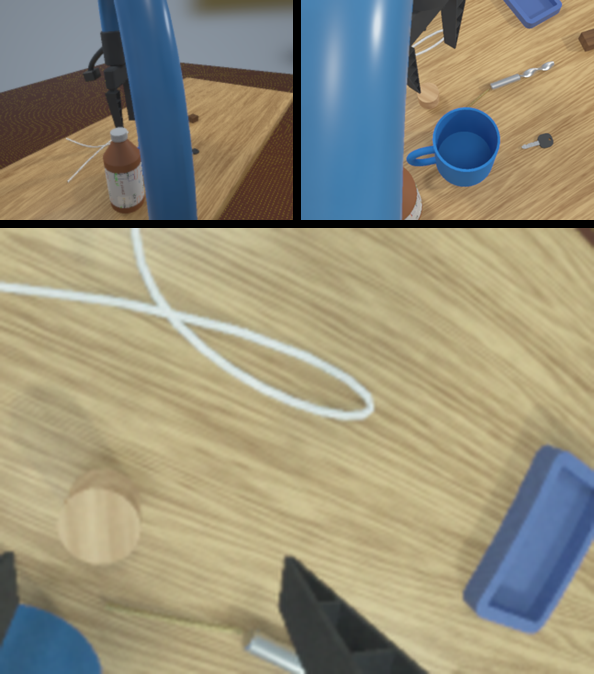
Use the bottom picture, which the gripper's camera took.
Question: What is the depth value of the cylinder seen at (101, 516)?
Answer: About 0.173 meters.

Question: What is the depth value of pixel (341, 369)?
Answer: About 0.212 meters.

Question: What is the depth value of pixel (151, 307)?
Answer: About 0.180 meters.

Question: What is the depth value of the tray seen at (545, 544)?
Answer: About 0.273 meters.

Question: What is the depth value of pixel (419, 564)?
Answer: About 0.251 meters.

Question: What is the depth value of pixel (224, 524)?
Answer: About 0.215 meters.

